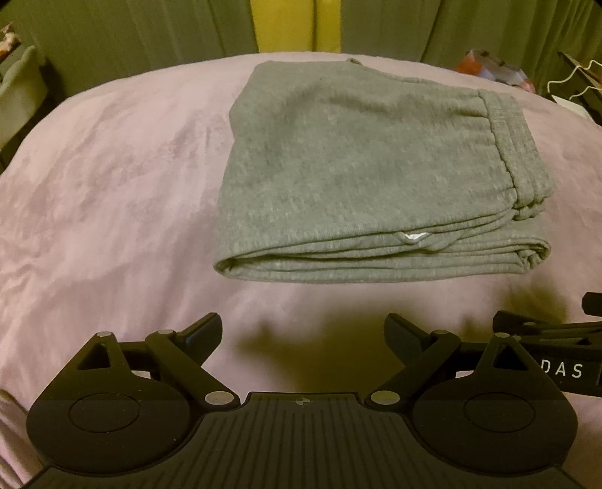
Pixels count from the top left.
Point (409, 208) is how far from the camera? From the lens, point (409, 208) is about 20.8 cm away.
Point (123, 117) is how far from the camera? From the lens, point (123, 117) is about 34.4 cm away.
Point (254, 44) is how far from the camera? From the lens, point (254, 44) is about 89.9 cm away.
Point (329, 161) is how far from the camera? From the lens, point (329, 161) is about 23.4 cm away.
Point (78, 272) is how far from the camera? From the lens, point (78, 272) is about 24.3 cm away.
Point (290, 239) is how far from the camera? From the lens, point (290, 239) is about 20.2 cm away.
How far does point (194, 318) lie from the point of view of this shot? The distance between the lens and point (194, 318) is 22.7 cm.
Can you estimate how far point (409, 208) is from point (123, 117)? Measured point to point, point (123, 117) and point (409, 208) are 43.1 cm apart.
